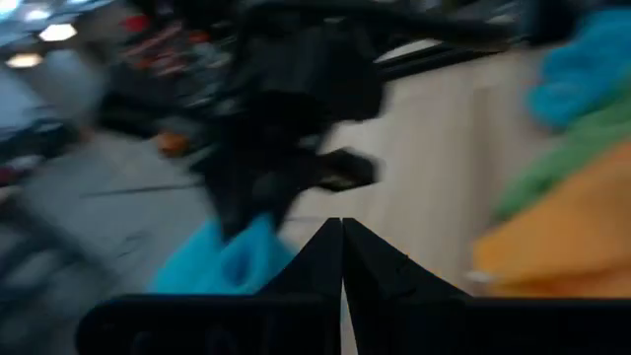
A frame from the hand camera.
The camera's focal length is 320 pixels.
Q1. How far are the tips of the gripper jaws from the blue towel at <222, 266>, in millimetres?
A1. roughly 88 millimetres

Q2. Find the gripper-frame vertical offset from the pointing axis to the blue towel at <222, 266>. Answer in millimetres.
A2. 45 millimetres down

